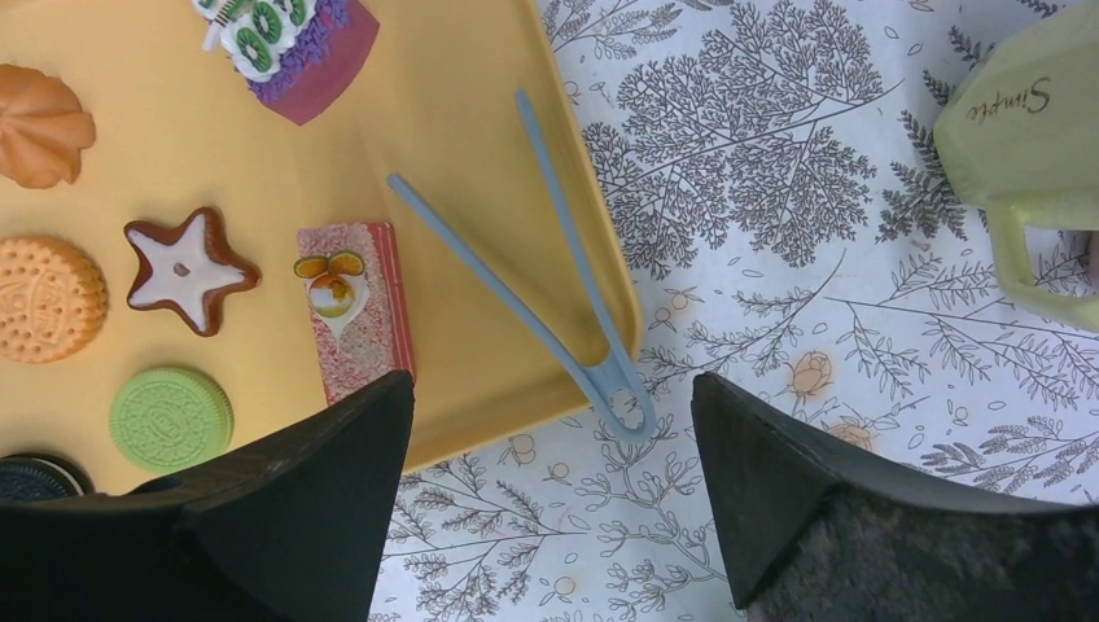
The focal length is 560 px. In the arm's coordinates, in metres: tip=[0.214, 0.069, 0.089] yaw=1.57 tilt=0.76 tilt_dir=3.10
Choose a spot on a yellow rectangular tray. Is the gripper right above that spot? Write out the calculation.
Yellow rectangular tray: at (196, 148)
Spot straight below the gripper: (547, 343)
Error right in the picture ≈ -0.136 m
Error up in the picture ≈ 0.076 m
Picture right, in the arm's axes = (cos(yaw), sin(yaw)) = (cos(1.57), sin(1.57)) = (0.001, 1.000)
Picture up, in the arm's axes = (-sin(yaw), cos(yaw)) = (-1.000, 0.001)
Move = error right × picture right + error up × picture up = -0.136 × (0.001, 1.000) + 0.076 × (-1.000, 0.001) = (-0.076, -0.136) m
New position = tip + move = (0.214, 0.069) + (-0.076, -0.136) = (0.138, -0.067) m
Distance to move = √((-0.076)² + (-0.136)²) = 0.156 m
Lined up (within 0.02 m)? 0.156 ≥ 0.02, so no
